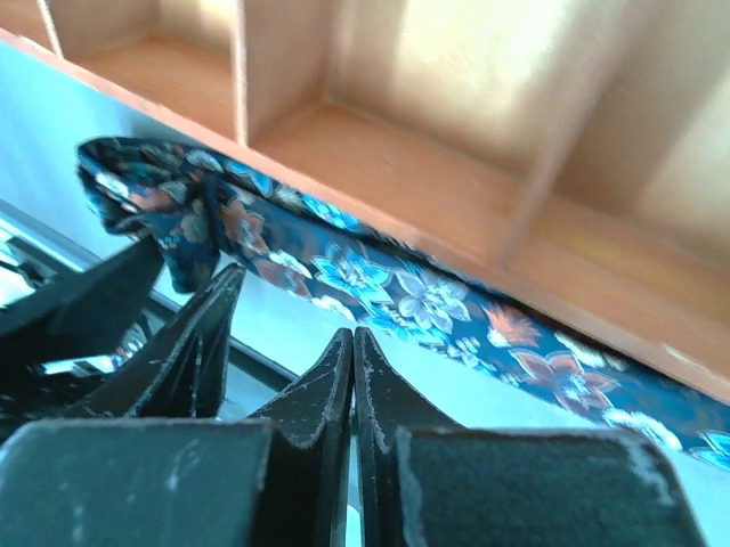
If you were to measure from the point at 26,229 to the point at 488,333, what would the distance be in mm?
456

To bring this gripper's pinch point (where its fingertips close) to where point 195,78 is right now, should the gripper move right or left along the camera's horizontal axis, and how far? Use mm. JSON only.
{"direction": "left", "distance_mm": 59}

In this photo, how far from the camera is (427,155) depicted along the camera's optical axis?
0.149 meters

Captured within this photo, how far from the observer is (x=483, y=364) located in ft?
0.620

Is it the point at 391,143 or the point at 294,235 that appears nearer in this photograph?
the point at 391,143

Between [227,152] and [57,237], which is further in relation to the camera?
[57,237]

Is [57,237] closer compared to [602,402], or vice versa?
[602,402]

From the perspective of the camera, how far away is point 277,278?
236 mm

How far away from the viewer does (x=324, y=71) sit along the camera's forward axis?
6.25 inches

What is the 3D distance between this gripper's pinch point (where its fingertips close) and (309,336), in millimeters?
136

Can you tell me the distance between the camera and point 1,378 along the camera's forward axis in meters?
0.186

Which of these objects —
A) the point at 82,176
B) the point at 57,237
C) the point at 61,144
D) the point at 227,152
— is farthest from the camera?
the point at 57,237

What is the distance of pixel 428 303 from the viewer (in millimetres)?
187

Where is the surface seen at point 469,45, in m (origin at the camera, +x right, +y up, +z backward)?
(0.031, 0.068, -0.131)

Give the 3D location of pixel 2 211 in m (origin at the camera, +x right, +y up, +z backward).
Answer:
(-0.354, 0.064, -0.431)

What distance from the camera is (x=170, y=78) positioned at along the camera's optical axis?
0.160 metres

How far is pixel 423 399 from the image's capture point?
8.9 centimetres

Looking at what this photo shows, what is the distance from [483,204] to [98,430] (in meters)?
0.121

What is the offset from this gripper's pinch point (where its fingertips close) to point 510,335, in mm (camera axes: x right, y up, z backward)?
(59, -2, -21)

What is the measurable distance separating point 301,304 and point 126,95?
0.470 ft

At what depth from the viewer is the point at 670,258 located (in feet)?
0.428

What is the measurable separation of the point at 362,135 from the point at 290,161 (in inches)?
1.20

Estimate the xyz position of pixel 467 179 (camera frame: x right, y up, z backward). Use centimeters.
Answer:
(3.3, 3.1, -14.3)

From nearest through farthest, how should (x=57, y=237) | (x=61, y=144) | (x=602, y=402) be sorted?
(x=602, y=402)
(x=61, y=144)
(x=57, y=237)

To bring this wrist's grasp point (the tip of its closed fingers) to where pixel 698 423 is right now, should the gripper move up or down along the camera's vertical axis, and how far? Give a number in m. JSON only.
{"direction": "down", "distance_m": 0.030}

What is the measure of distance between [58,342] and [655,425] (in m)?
0.260

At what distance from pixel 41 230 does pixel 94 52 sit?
1.044ft
